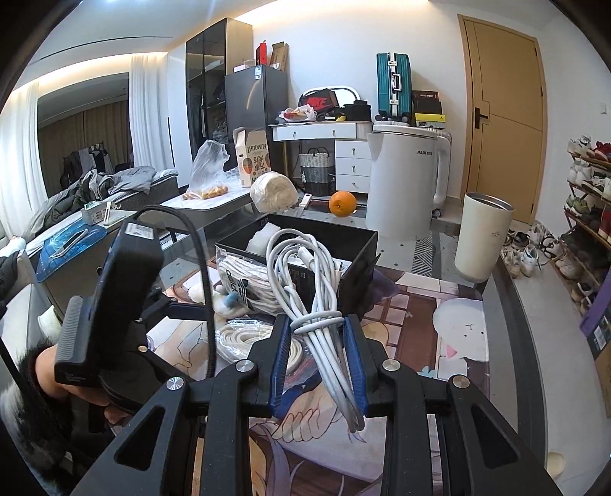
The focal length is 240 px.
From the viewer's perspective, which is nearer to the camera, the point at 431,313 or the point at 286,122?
the point at 431,313

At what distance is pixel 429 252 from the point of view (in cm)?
40.1

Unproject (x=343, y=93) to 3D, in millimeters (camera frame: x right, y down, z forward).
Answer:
(272, -1717, 1886)

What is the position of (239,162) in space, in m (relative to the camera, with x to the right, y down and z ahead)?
(-0.437, -0.581, 1.191)

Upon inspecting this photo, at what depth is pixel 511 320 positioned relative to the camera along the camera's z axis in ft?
0.765

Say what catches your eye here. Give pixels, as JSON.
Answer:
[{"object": "black box", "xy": [359, 248]}]

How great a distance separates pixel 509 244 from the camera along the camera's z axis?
1.267 metres

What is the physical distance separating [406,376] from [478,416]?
0.031 m

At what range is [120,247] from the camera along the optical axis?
88 millimetres

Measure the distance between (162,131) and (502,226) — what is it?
3.940 metres

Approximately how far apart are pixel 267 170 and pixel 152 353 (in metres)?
1.373

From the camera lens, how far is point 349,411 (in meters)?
0.090

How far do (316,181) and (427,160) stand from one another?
6.347ft

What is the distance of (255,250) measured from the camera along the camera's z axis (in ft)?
0.992

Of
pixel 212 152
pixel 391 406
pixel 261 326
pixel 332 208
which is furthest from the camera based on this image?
pixel 212 152

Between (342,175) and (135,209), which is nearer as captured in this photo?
(135,209)

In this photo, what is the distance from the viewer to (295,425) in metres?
0.158

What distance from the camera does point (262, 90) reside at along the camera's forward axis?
1760mm
